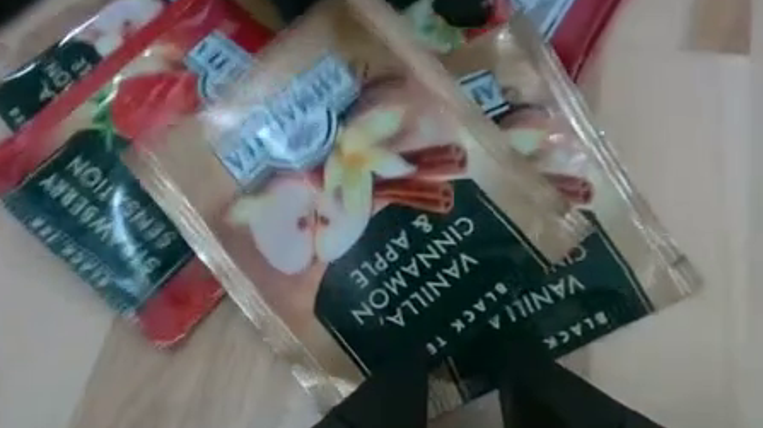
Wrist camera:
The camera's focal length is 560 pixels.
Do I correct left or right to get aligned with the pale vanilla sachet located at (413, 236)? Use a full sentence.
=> The pale vanilla sachet located at (413, 236) is positioned to the gripper's left.
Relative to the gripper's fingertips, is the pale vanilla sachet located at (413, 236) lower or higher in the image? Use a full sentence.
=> The pale vanilla sachet located at (413, 236) is higher in the image.
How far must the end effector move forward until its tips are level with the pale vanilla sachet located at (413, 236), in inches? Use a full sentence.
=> Depth-wise, along the approach, the pale vanilla sachet located at (413, 236) lies in front of the fingers by 0.6 inches.
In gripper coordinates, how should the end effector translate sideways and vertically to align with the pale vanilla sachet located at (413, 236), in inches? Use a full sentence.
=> To line the gripper up with the pale vanilla sachet located at (413, 236) in its own frame, it should move 0.4 inches to the left and 0.9 inches up.
